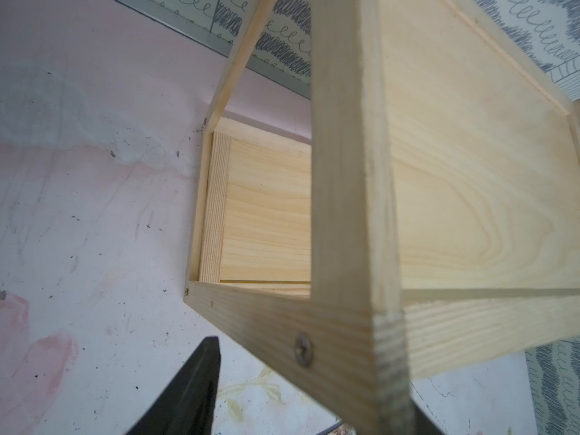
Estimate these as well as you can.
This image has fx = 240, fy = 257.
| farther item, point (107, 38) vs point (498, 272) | point (107, 38) |
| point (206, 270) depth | 22.6 cm |
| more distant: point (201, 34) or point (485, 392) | point (485, 392) |
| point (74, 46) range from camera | 22.2 cm |
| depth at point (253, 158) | 27.4 cm |
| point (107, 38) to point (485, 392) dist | 74.0 cm |
